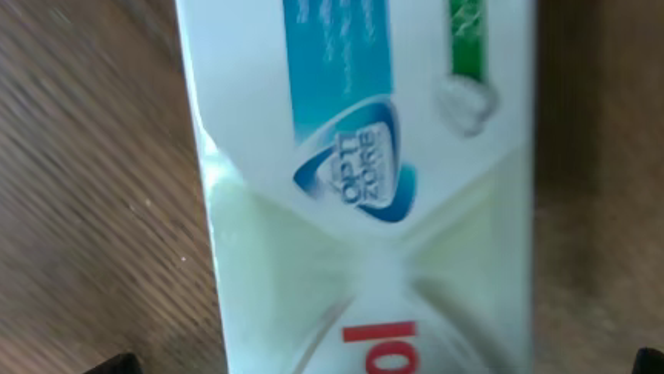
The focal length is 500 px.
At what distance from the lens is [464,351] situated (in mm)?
77

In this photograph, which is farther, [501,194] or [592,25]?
[592,25]

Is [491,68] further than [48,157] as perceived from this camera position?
No

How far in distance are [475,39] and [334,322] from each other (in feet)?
0.15

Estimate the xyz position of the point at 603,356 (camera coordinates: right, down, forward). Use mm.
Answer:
(62, 39, 106)

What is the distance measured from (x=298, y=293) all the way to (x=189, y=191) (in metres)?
0.04

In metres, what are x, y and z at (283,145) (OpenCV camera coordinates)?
(-0.007, -0.006, 0.073)

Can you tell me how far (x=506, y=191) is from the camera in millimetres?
73

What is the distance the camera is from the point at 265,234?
0.07m

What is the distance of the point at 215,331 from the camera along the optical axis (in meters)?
0.10

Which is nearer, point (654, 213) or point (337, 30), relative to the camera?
point (337, 30)

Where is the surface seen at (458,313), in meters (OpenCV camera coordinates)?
(0.020, 0.020, 0.076)

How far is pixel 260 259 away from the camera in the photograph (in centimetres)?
7.5

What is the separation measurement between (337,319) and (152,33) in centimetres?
6.2

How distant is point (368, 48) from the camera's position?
7.0cm

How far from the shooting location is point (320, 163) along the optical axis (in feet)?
0.24

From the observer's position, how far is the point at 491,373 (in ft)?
0.25

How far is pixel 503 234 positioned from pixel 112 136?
7.3 centimetres

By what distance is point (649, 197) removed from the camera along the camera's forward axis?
101mm

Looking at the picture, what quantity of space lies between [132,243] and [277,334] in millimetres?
40

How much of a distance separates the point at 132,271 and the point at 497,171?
2.85 inches
